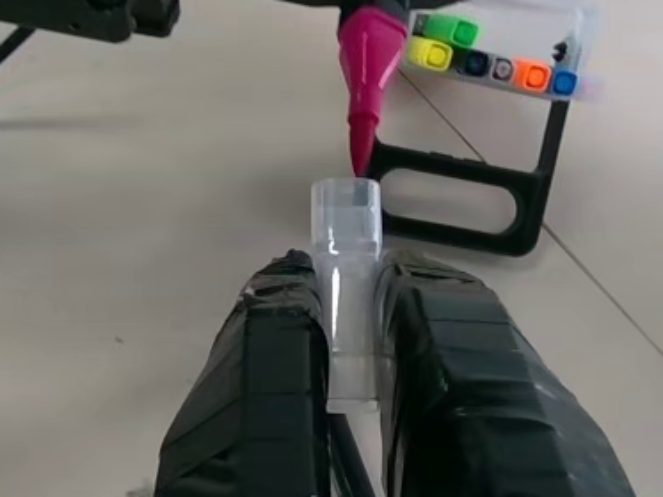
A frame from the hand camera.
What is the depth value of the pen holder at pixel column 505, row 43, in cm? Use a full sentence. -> From where the picture was taken, the pen holder at pixel column 505, row 43 is about 28.0 cm away.
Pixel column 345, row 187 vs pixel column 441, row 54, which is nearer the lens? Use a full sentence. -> Comparing pixel column 345, row 187 with pixel column 441, row 54, the nearer to the camera is pixel column 345, row 187.
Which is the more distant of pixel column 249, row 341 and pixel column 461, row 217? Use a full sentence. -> Of pixel column 249, row 341 and pixel column 461, row 217, the one sitting further away is pixel column 461, row 217.
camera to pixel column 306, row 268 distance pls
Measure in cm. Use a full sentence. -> The range from the camera to pixel column 306, row 268 is 10.0 cm.
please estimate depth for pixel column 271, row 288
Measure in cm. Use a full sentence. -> The z-distance from the camera to pixel column 271, row 288 is 9.0 cm.
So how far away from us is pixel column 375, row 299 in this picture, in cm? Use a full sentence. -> The distance from the camera to pixel column 375, row 299 is 9.9 cm.
